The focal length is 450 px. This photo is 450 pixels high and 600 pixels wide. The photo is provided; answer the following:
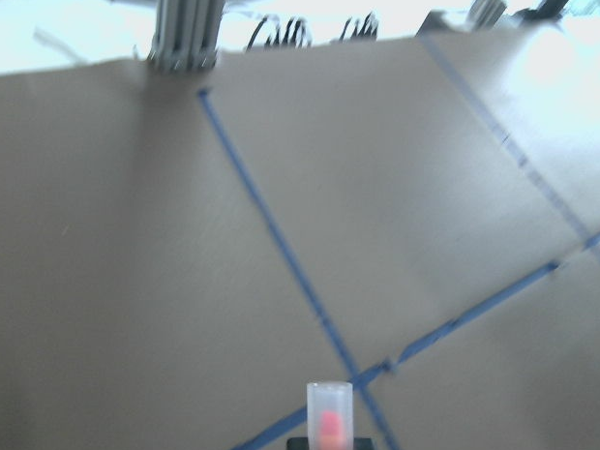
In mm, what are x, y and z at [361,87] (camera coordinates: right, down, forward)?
(83, -185, 607)

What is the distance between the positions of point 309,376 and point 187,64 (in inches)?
14.15

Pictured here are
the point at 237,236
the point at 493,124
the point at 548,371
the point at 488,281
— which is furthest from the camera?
the point at 493,124

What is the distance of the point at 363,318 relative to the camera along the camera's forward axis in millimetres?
413

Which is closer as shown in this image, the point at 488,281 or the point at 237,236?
the point at 237,236

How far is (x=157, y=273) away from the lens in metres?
0.375

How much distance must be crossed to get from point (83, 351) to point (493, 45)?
0.803 metres

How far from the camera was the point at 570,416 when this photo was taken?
42.6 centimetres

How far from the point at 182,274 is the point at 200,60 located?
0.259 m

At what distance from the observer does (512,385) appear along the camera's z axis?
16.74 inches

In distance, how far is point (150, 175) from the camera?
1.395ft

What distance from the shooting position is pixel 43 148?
404 millimetres

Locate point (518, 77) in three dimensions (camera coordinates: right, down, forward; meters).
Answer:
(0.371, -0.250, 0.764)

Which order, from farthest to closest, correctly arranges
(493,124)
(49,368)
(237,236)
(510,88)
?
(510,88) → (493,124) → (237,236) → (49,368)

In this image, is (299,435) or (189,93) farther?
(189,93)

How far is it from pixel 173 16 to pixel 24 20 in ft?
1.045

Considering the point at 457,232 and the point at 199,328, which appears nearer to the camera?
the point at 199,328

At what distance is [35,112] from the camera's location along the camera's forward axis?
42.2cm

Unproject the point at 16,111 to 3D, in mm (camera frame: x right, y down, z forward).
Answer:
(-262, -105, 416)

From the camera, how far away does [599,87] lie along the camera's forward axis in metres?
0.847

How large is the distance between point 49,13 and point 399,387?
0.670 metres

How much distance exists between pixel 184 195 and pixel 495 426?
35.0 centimetres

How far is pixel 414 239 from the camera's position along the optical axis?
1.602 ft
